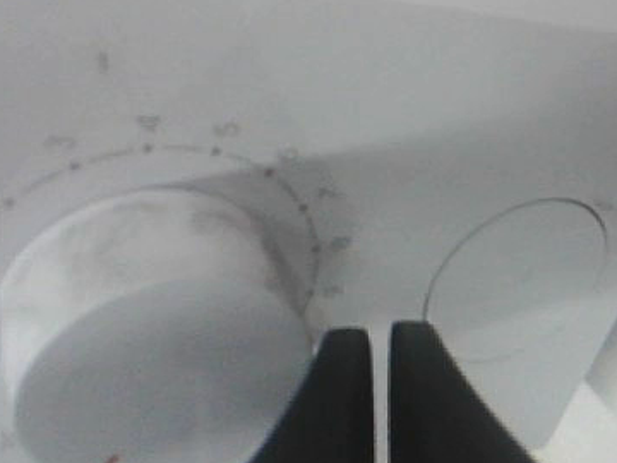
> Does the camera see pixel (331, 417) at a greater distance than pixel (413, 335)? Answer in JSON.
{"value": false}
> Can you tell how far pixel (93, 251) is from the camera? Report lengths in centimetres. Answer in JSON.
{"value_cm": 10.0}
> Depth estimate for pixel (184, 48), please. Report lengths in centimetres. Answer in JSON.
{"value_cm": 9.8}
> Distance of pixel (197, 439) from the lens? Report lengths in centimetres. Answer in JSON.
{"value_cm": 11.3}
